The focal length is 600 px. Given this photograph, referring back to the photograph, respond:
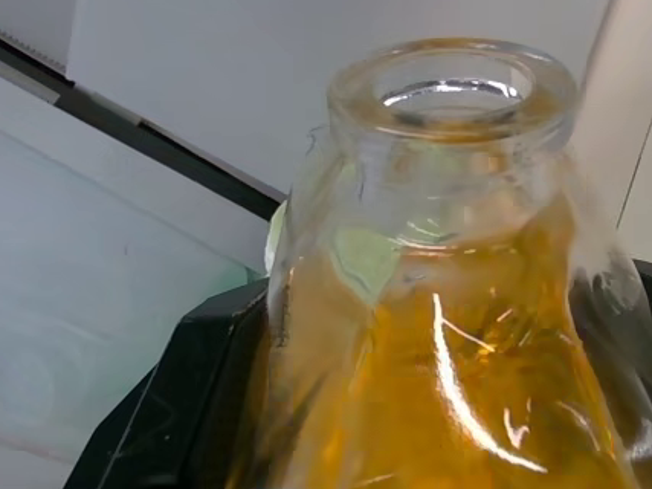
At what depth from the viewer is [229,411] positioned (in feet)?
0.224

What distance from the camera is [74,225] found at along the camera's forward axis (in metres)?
0.375

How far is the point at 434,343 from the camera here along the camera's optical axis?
73mm

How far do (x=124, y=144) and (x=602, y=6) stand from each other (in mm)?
502

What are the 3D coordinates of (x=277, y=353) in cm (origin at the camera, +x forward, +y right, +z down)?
(7.5, -0.6, 1.3)

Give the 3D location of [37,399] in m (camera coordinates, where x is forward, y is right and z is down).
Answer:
(0.363, -0.163, 0.088)

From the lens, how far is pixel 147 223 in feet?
1.356

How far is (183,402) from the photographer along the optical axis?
66 millimetres

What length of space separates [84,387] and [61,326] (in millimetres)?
39

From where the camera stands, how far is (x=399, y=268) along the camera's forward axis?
82mm

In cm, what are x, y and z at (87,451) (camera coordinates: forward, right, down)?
(6.4, -2.4, 2.1)

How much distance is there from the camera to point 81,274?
0.367m

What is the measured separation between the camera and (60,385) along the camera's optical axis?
0.363 metres

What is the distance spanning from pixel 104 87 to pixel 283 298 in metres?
0.439

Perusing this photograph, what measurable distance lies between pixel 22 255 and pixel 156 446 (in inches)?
12.86

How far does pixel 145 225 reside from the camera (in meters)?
0.411

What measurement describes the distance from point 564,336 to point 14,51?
2.096ft
